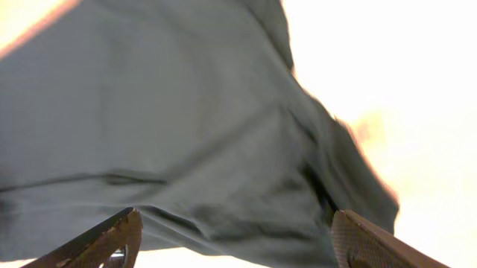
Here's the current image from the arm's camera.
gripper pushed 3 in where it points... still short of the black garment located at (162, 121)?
Yep

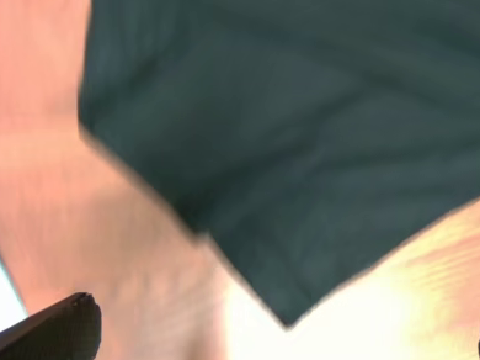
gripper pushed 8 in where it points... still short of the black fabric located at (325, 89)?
Yep

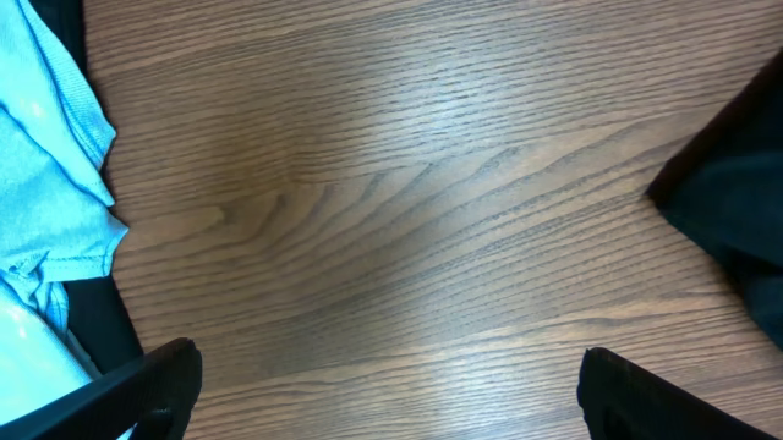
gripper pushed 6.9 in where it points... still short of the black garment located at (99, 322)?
Nope

